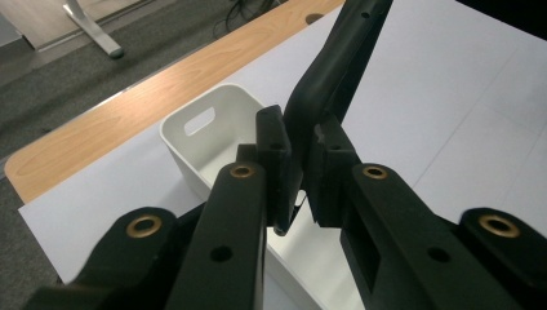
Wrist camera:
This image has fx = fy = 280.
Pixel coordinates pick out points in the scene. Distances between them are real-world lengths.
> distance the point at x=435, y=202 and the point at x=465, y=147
106 mm
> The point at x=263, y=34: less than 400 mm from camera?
no
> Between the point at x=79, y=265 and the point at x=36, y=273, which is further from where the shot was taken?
the point at x=36, y=273
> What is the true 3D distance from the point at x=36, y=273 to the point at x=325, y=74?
1212 mm
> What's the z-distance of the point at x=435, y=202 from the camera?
339 mm
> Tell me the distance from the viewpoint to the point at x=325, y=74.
105 mm
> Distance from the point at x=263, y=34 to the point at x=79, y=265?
452 mm
